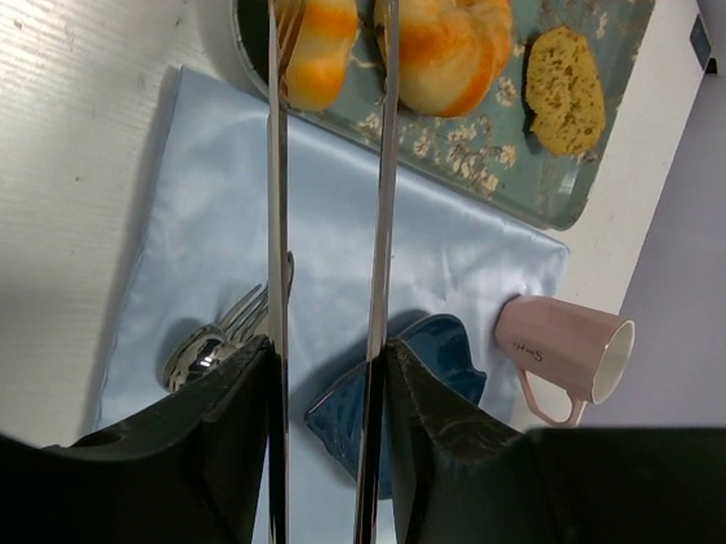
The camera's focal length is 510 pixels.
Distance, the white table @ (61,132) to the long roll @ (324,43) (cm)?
around 12.2 cm

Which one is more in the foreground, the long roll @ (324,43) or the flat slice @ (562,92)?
the long roll

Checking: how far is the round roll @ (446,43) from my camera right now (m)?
around 0.287 m

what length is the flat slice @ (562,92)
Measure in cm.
around 10.9 cm

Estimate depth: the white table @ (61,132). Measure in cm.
around 21.1 cm

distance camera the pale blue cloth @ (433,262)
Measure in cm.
around 41.4 cm

